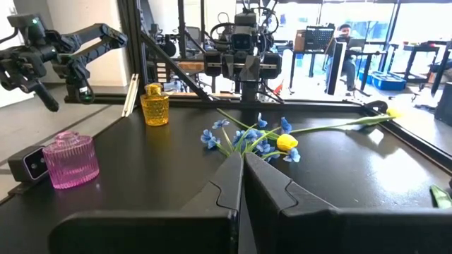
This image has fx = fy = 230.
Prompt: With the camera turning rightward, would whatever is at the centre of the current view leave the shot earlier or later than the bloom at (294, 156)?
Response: earlier

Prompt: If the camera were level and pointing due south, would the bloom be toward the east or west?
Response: west

